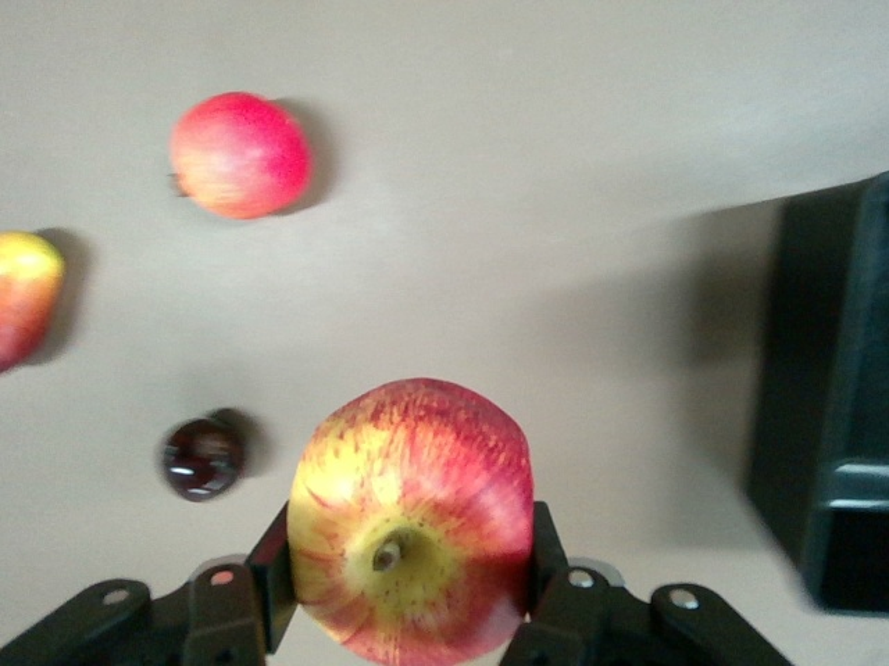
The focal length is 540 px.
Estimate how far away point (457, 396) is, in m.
0.139
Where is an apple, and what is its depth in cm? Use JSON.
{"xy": [411, 505], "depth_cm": 12.0}
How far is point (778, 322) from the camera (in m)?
0.343
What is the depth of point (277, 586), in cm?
13.1
